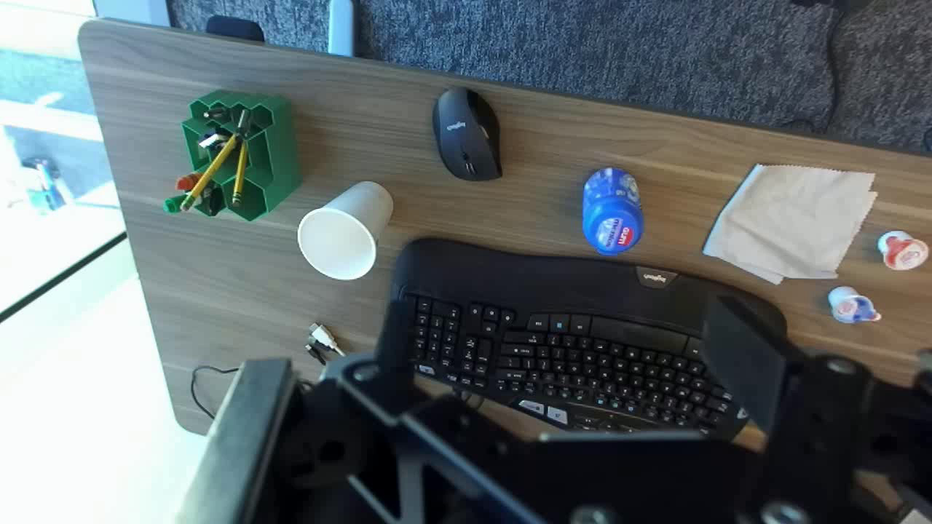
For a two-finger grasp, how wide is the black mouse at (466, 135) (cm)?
Approx. 6.9 centimeters.
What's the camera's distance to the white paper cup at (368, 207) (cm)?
Approx. 58.0 centimeters.
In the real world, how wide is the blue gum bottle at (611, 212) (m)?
Approx. 0.055 meters.
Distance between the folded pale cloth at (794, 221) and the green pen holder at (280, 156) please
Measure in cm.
Approx. 55.8 centimeters.
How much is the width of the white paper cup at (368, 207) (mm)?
Approx. 112 millimeters.
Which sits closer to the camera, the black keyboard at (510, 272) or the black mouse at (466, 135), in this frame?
The black mouse.
